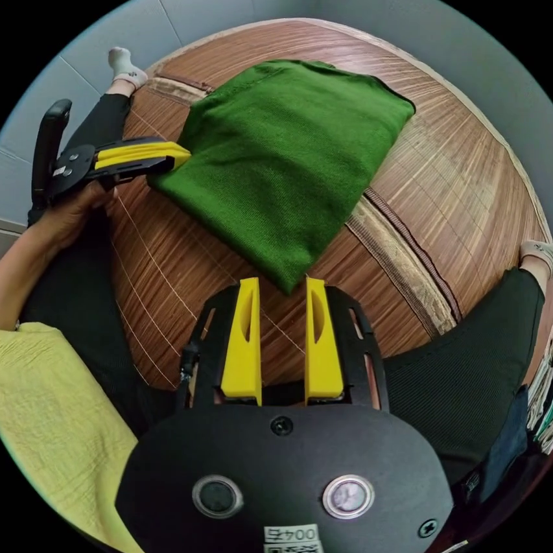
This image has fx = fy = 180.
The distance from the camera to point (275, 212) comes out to 169 millimeters.
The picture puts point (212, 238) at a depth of 196 millimeters.
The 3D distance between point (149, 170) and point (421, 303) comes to 354 millimeters.
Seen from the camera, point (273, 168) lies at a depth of 162 millimeters.
